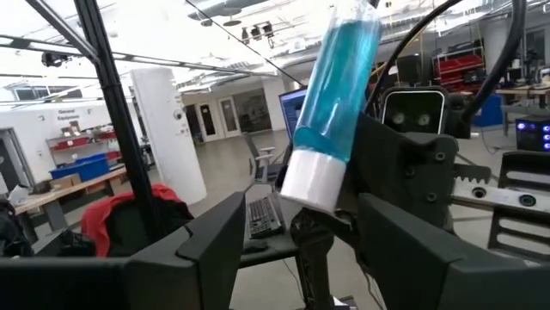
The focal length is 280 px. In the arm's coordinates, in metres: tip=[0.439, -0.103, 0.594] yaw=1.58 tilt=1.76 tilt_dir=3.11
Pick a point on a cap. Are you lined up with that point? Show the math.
Cap: pixel (314, 176)
Going straight down, the gripper lands at: (301, 203)
Gap right in the picture ≈ 0.006 m
Gap up in the picture ≈ -0.002 m
Picture right, in the arm's axes = (cos(yaw), sin(yaw)) = (cos(1.58), sin(1.58)) = (-0.009, 1.000)
Picture up, in the arm's axes = (-sin(yaw), cos(yaw)) = (-1.000, -0.009)
Move = gap right * picture right + gap up * picture up = 0.006 * (-0.009, 1.000) + (-0.002) * (-1.000, -0.009) = (0.002, 0.006) m
New position = tip + move = (0.439, -0.103) + (0.002, 0.006) = (0.441, -0.097) m
Length of the move = sqrt(0.002^2 + 0.006^2) = 0.006 m
Lined up (within 0.02 m)? 0.006 < 0.02, so yes
